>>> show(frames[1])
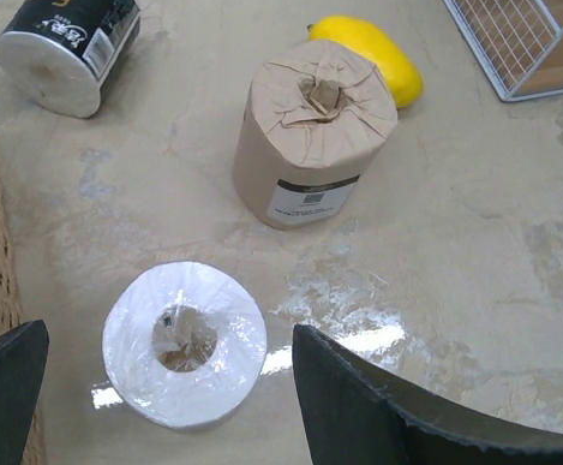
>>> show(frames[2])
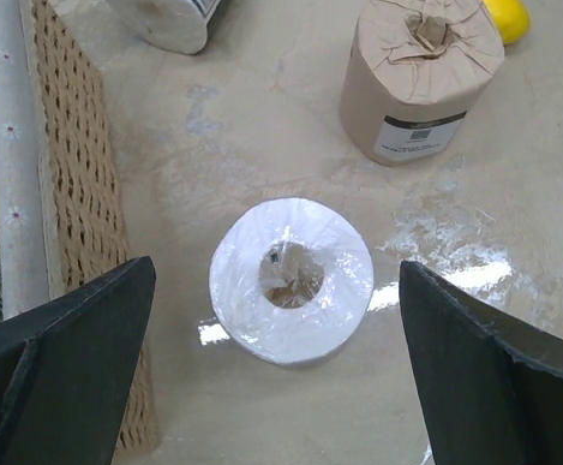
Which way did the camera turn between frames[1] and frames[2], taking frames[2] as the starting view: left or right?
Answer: Right
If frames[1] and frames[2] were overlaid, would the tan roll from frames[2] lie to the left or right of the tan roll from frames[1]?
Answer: Right
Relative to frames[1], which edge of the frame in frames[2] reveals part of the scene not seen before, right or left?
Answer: Left
